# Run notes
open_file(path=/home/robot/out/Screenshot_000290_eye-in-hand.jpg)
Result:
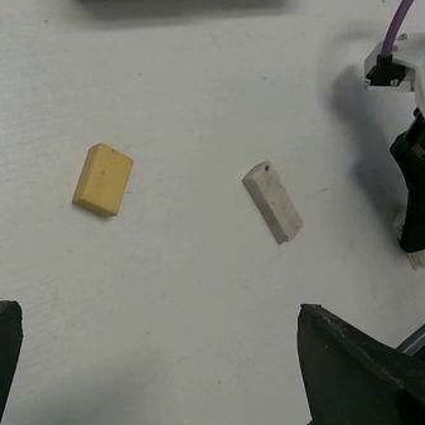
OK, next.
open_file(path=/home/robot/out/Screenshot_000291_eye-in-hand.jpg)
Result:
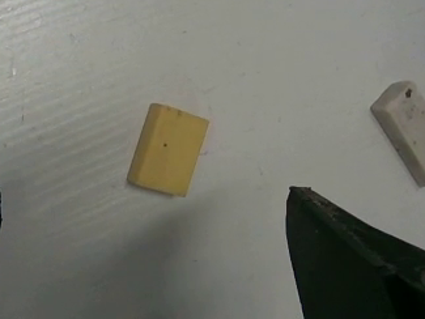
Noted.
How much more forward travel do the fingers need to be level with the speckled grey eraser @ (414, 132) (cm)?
7.6 centimeters
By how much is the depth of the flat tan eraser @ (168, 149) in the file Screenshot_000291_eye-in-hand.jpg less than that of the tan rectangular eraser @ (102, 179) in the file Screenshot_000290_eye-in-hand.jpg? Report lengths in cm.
5.7 centimeters
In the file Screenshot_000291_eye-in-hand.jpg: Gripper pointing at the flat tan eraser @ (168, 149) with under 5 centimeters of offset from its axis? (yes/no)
yes
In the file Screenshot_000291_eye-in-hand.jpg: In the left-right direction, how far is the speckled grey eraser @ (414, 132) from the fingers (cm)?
12.6 centimeters right
